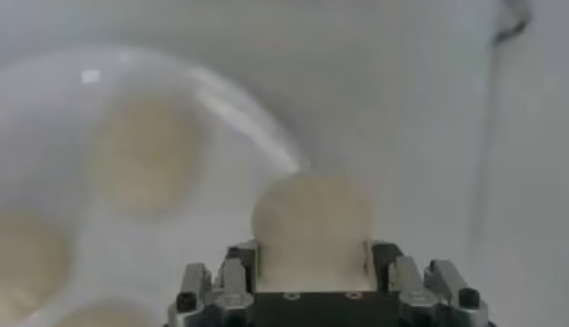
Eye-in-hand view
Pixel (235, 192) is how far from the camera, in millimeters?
approximately 313 millimeters
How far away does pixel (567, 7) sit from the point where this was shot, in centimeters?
approximately 40.0 centimeters
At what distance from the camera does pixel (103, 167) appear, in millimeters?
approximately 288 millimeters
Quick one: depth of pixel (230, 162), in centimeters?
approximately 31.1 centimeters
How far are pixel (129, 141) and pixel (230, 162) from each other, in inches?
approximately 2.7 inches
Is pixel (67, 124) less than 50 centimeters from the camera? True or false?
true
